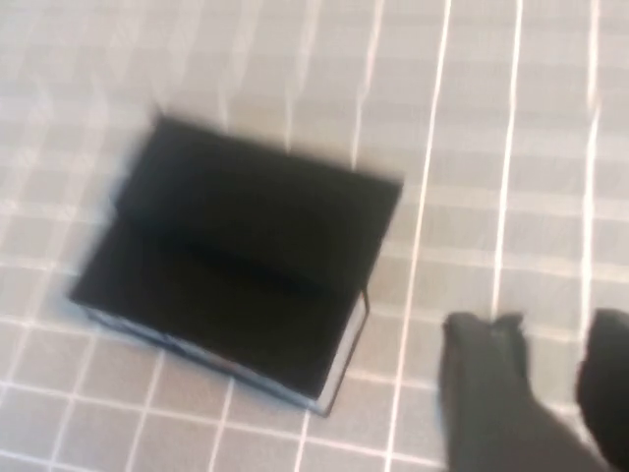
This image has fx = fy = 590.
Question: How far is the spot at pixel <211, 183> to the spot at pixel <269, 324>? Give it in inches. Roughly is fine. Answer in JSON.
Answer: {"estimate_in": 4}

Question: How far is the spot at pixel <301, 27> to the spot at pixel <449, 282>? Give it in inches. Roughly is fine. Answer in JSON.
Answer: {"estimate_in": 10}

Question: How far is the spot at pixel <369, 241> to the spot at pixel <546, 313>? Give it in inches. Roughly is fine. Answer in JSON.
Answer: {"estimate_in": 5}

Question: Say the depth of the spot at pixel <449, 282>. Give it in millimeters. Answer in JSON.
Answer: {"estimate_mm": 371}

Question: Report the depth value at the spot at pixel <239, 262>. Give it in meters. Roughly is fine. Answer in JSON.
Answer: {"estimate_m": 0.35}

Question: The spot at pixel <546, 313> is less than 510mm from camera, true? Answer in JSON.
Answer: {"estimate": true}

